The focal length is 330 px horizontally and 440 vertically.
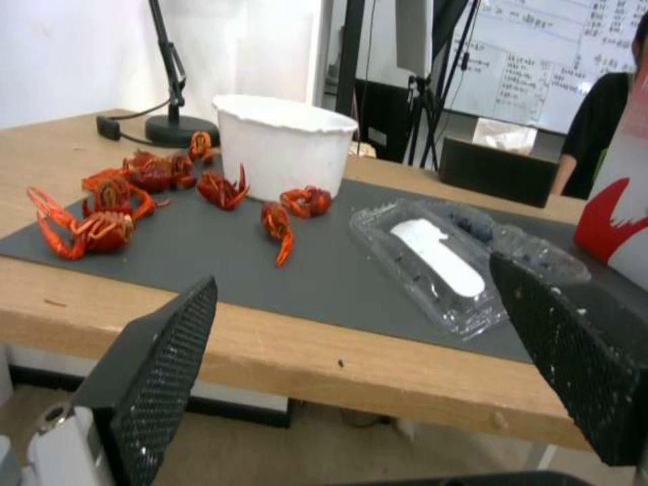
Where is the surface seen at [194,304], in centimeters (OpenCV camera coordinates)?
(-3.9, 1.3, 10.0)

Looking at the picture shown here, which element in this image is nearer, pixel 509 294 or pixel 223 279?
pixel 509 294

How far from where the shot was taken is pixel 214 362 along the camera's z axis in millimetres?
238

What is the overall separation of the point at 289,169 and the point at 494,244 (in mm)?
286

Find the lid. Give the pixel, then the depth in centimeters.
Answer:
[436,260], 34.6 centimeters

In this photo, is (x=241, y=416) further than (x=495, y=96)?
No

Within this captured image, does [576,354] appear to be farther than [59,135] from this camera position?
No

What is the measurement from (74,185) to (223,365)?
336 millimetres

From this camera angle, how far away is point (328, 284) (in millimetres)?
329

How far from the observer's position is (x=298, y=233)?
1.340ft

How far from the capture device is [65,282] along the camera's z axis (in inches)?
10.61

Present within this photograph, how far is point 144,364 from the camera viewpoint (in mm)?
76

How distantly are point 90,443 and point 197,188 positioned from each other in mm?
440

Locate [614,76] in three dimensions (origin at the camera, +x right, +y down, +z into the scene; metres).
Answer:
(1.468, -0.646, 1.649)

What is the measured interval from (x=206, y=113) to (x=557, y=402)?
2.700 feet

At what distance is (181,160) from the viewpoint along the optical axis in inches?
19.02

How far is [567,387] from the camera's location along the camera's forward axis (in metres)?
0.08

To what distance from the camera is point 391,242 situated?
0.38 m
